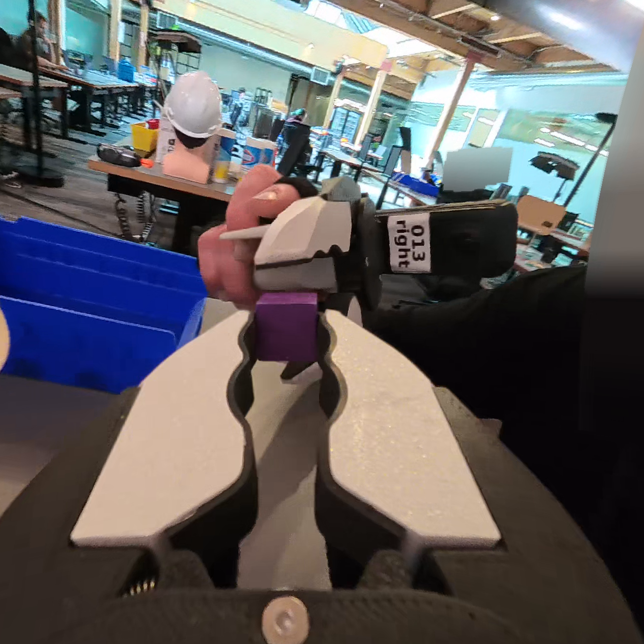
How far back from the lens is the point at x=459, y=498? A rough figure will do.
3 inches
How far back from the lens is the point at x=187, y=138? A rough figure will do.
61 inches
How far back from the lens is the point at x=405, y=189? A rough figure will do.
173 inches
How far back from the lens is the point at x=479, y=324? A rough figure will do.
18 inches
How far back from the lens is the point at x=426, y=441? A rough figure will do.
3 inches
How far back from the lens is the point at x=576, y=623? A rough figure will do.
2 inches
Length of the straight line joining the point at x=187, y=138 and the point at x=426, y=441? A rough figure will do.
68 inches
Find the distance between the point at x=576, y=623 and the point at x=479, y=324. A rough figure will do.
17 inches
